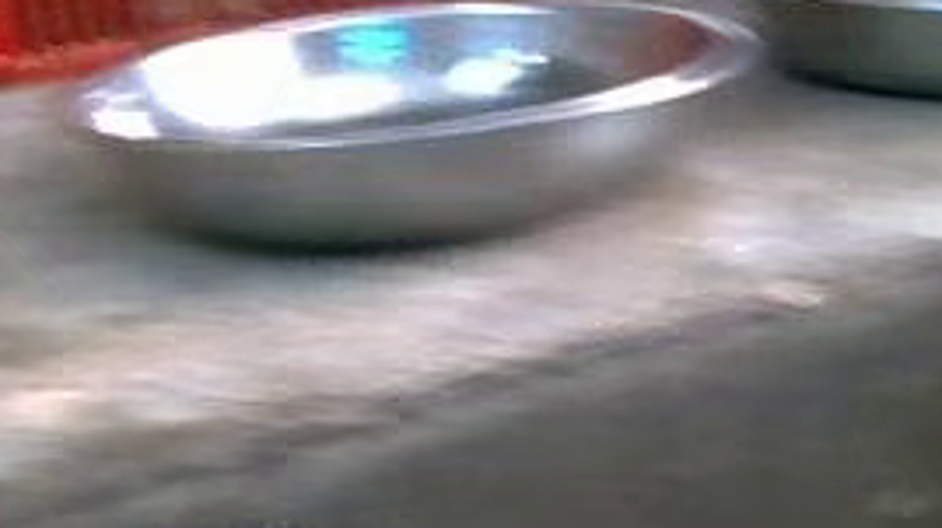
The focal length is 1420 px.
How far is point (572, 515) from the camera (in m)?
0.269
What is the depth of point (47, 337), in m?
0.283
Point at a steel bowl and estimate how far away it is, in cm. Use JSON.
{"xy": [313, 113], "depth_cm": 39.3}
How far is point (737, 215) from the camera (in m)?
0.316
